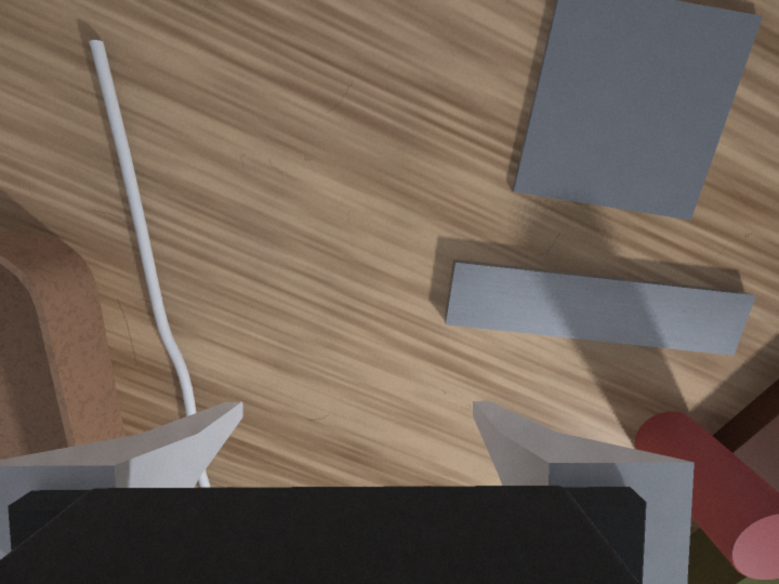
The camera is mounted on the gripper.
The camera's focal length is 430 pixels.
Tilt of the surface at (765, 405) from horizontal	90°
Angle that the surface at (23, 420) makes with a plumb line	90°
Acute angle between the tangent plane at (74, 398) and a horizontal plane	90°
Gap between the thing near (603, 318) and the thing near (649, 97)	3.3 centimetres
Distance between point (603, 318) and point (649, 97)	10.6 centimetres
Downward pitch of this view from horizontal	74°
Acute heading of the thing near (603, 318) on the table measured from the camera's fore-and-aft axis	85°
